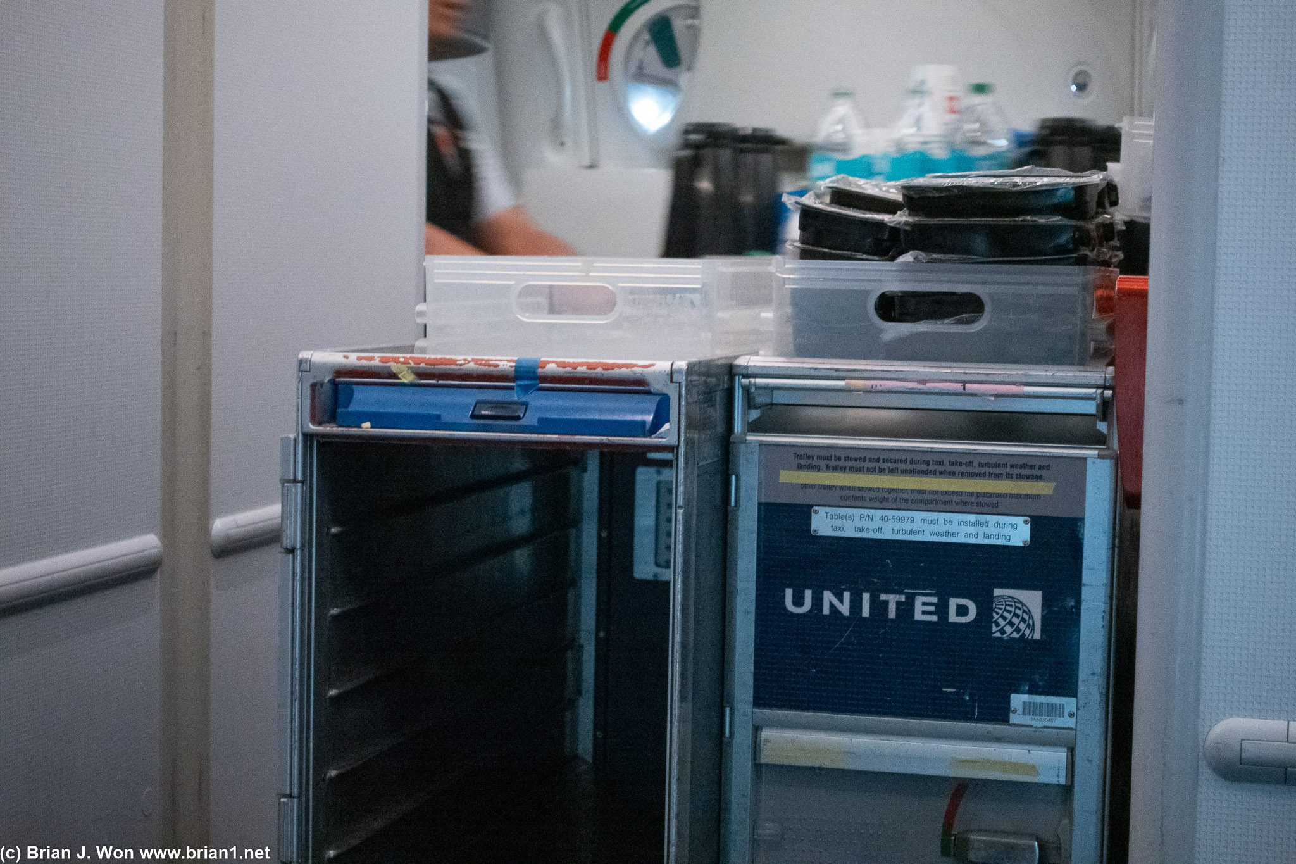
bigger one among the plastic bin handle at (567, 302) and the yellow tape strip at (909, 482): the yellow tape strip
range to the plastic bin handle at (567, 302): 1.55 m
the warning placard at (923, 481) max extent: 0.24 m
